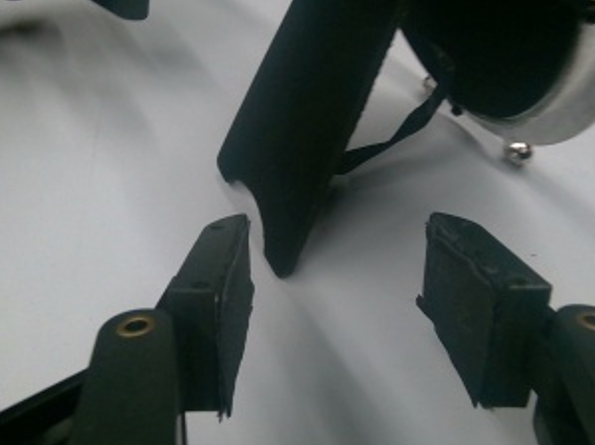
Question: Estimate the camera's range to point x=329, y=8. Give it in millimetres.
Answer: 132 mm.

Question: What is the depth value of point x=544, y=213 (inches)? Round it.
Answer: 7 in.

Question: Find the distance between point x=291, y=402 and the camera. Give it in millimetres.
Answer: 135 mm.

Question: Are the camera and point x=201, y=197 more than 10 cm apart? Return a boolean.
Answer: True

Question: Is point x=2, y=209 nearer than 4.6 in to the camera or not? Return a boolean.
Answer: False

